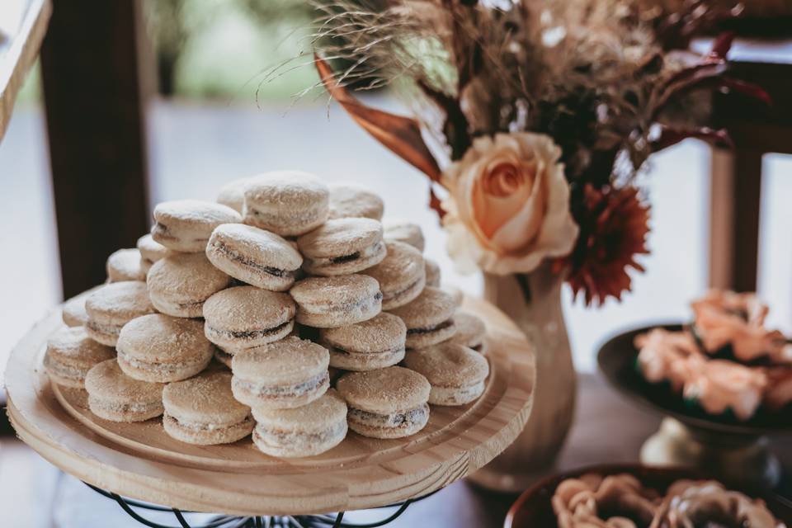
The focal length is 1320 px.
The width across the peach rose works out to 0.09 meters.
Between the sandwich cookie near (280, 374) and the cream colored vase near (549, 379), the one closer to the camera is the sandwich cookie.
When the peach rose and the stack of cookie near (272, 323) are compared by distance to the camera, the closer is the stack of cookie.
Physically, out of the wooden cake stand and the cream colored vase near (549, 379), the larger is the wooden cake stand.
